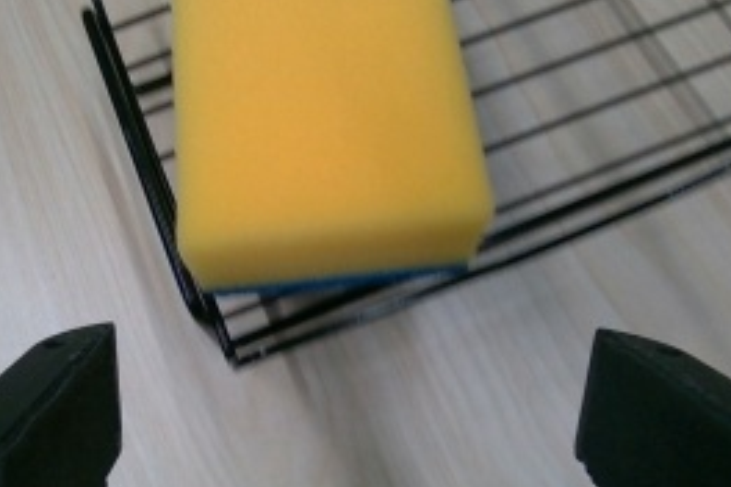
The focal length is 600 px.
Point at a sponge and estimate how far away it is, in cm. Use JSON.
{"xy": [333, 186], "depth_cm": 13.4}
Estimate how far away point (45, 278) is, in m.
0.206
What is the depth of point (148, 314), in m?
0.200
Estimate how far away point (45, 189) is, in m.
0.216
